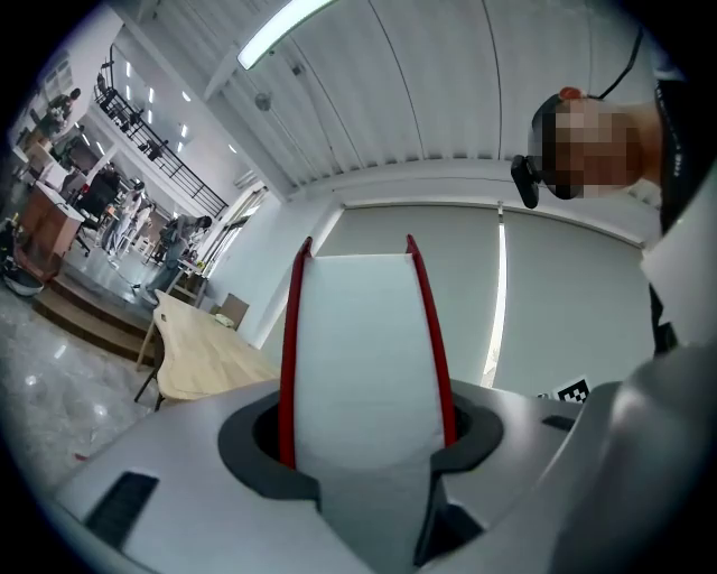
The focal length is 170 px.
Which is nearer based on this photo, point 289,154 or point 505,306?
point 505,306

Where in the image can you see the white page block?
[364,360]

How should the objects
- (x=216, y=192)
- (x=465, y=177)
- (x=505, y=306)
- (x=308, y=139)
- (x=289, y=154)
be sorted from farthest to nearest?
(x=216, y=192), (x=289, y=154), (x=308, y=139), (x=465, y=177), (x=505, y=306)

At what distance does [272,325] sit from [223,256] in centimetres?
246.1

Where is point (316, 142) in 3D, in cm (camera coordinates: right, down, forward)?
(-51.7, -172.4, 161.8)

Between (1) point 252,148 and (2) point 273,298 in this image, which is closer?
(2) point 273,298

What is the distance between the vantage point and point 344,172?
6.331 ft

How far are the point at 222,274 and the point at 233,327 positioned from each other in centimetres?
145.0

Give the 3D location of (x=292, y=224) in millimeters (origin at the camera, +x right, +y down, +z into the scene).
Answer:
(-860, -811, 2018)

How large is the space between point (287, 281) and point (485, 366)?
1.746m

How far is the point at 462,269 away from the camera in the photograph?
1.130 meters

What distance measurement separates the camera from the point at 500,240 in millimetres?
1083

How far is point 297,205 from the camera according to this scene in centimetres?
227.1

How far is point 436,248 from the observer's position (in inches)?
50.94

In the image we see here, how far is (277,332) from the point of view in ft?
4.847

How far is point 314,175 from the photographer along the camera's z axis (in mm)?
2128

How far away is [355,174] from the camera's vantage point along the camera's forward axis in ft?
5.971

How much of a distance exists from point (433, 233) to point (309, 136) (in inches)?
70.86
